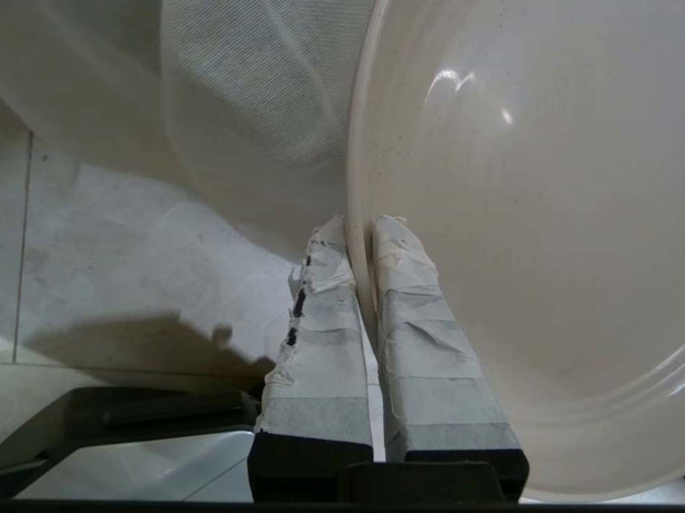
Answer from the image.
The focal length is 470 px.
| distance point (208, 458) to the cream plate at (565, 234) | 35.3 centimeters |
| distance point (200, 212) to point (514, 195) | 48.1 centimeters |
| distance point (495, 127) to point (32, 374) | 62.8 centimeters |
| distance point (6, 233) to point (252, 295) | 30.2 centimeters |
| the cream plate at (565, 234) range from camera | 17.7 centimeters |
